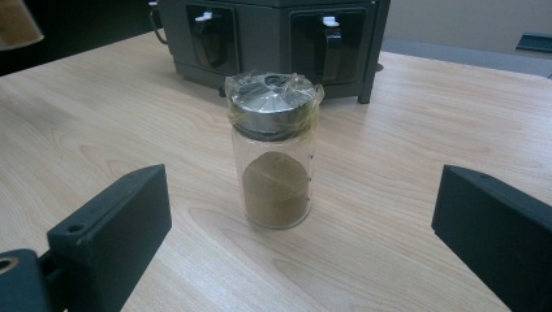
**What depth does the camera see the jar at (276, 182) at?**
roughly 211 millimeters

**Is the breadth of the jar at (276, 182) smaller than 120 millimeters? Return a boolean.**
true

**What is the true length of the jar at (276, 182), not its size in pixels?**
roughly 123 millimeters

